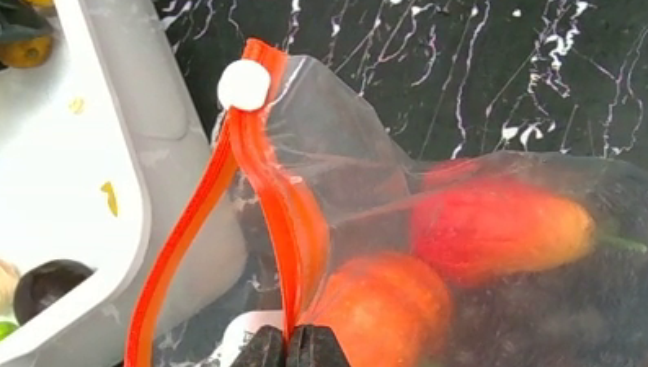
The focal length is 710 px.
Operator: How far is the point at (134, 235) from me, looking through this camera? No need to be exact.
Robot: 342mm
Operator: From the camera, how far is the point at (51, 150)? No need to be exact.
Robot: 595mm
Operator: Taking 790mm as the threshold, is the point at (459, 126) beyond it from the camera? (yes/no)
Robot: no
